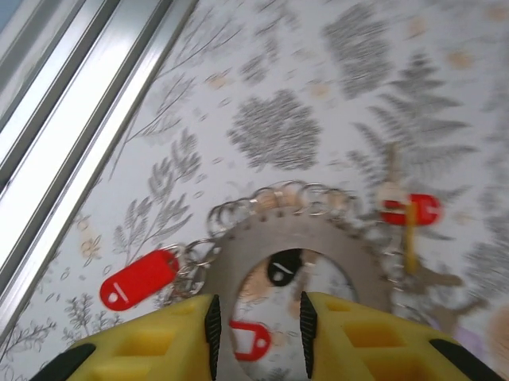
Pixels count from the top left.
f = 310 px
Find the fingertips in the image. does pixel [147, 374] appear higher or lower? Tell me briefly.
Pixel [147, 374] is lower in the image.

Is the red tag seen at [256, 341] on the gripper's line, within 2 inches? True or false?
False.

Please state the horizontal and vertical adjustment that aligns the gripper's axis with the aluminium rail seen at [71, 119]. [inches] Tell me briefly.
5 inches left and 1 inch up.

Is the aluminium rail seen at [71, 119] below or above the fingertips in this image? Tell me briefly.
The aluminium rail seen at [71, 119] appears above the fingertips in the image.

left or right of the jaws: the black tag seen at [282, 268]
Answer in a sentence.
I'm going with right.

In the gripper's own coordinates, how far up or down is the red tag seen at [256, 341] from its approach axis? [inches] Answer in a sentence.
The gripper should go 4 inches down.

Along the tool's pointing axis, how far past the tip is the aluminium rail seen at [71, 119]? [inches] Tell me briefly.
5 inches along the approach axis.

